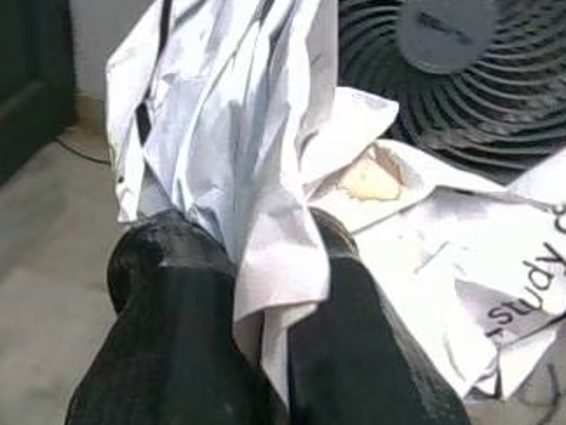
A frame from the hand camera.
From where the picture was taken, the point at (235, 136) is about 0.097 meters away.
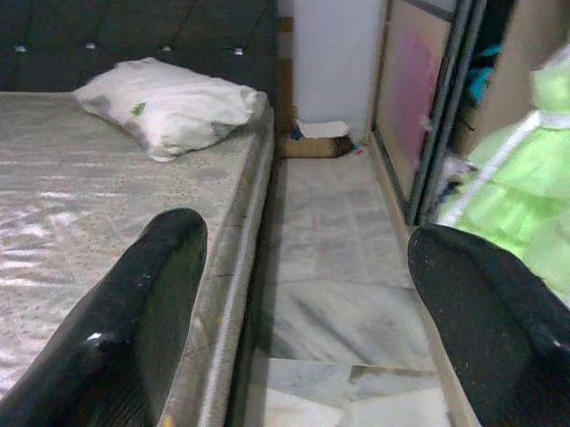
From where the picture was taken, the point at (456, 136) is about 1.045 meters away.
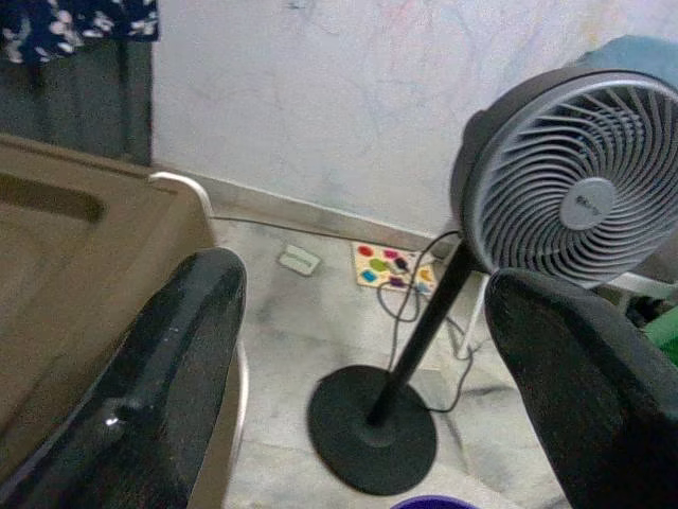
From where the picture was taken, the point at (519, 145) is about 0.429 meters away.
